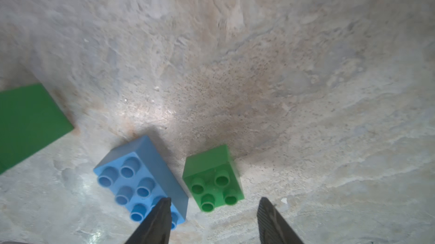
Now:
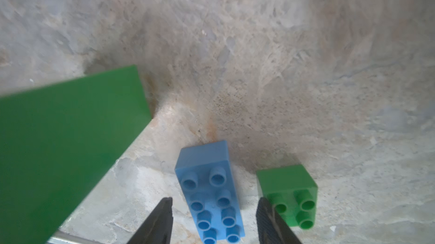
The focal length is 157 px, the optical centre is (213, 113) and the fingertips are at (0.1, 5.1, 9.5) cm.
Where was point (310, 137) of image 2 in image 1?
[223, 116]
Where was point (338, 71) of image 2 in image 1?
[221, 47]
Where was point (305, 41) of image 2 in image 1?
[179, 27]
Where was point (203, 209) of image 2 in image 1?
[130, 202]
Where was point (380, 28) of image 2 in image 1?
out of view
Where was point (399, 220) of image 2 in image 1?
[347, 180]
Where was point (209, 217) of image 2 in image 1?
[142, 209]
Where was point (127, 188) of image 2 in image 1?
[79, 196]
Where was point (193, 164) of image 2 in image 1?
[107, 162]
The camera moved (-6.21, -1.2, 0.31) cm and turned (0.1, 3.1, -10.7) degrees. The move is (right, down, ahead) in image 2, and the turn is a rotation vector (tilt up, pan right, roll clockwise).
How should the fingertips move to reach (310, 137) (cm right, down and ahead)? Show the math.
In image 1: (223, 116)
Lens distortion: small
With the camera's turn undone = (223, 116) rotated by (-0.1, -3.1, 10.7) degrees = (214, 117)
Shift in x = 214 − 310 = -96 px
Pixels from centre = 214 − 213 = 1 px
Depth = (focal length × move right − pixels from centre × move ahead) / shift = (157 × (-6.21) − 1 × 0.31) / (-96) = (-974.97 − 0.31) / (-96) = -975.28 / (-96) = 10.2 cm
Right of the camera ≈ 6.3 cm
Down from the camera ≈ 1.4 cm
From the fingertips = (right, down, depth) − fingertips = (6.3, 1.4, 10.2) − (0.1, 5.1, 9.5) = (6.2, -3.7, 0.7) cm
Would the fingertips close on that exact spot? no
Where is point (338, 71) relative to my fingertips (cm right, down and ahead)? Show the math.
In image 1: (221, 47)
Lens distortion: small
With the camera's turn undone = (221, 47) rotated by (-0.1, -3.1, 10.7) degrees = (225, 49)
Shift in x = 225 − 338 = -113 px
Pixels from centre = 225 − 213 = 12 px
Depth = (focal length × move right − pixels from centre × move ahead) / shift = (157 × (-6.21) − 12 × 0.31) / (-113) = (-974.97 − 3.72) / (-113) = -978.69 / (-113) = 8.7 cm
Right of the camera = (x − centre x) × depth / focal length = (338 − 213) × 8.7 / 157 = 6.9 cm
Down from the camera = (y − centre y) × depth / focal length = (71 − 113) × 8.7 / 157 = -2.3 cm
From the fingertips = (right, down, depth) − fingertips = (6.9, -2.3, 8.7) − (0.1, 5.1, 9.5) = (6.8, -7.4, -0.8) cm
Would the fingertips close on that exact spot? no
